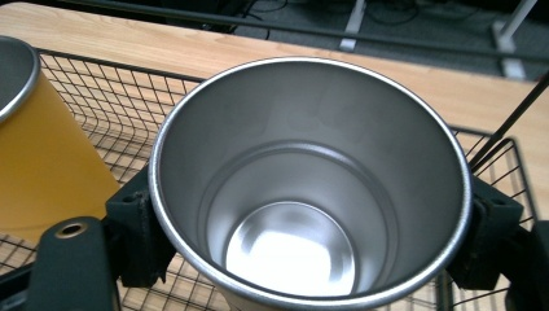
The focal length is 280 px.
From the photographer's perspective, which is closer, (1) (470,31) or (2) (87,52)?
(2) (87,52)

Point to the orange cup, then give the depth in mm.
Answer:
(40, 161), 127 mm

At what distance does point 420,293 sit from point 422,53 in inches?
57.26

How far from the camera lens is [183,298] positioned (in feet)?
0.561

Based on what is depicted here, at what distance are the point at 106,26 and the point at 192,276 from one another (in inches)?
13.41

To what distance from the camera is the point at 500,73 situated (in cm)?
125.0

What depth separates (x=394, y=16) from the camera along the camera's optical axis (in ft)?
5.000

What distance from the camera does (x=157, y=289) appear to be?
17.4 cm

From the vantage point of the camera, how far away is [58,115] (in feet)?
0.441

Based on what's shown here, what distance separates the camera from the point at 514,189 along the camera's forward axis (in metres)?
0.212

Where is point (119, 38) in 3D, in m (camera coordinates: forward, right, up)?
(0.340, -0.187, 0.144)

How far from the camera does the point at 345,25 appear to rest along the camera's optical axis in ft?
4.998

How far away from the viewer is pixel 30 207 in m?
0.136

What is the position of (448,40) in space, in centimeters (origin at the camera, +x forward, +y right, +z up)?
(138.7, 87.2, 57.5)

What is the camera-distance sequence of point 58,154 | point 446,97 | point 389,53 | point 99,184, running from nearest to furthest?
point 58,154 → point 99,184 → point 446,97 → point 389,53

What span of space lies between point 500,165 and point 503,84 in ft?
0.346

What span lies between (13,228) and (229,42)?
266 millimetres

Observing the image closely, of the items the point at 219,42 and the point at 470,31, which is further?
the point at 470,31
